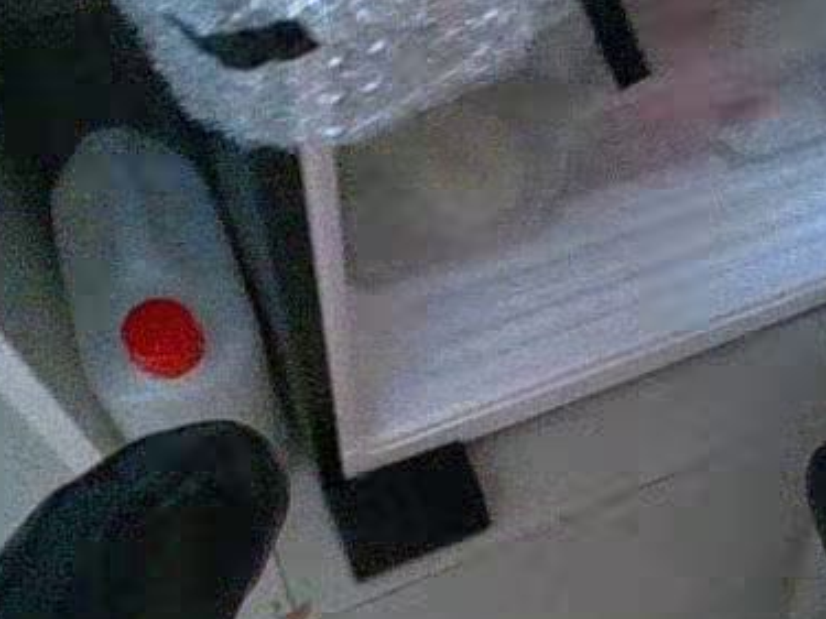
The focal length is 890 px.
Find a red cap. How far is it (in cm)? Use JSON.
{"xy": [161, 311], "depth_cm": 49.9}
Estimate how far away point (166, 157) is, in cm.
49.7
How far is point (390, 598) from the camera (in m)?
0.634
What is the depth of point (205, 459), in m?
0.087
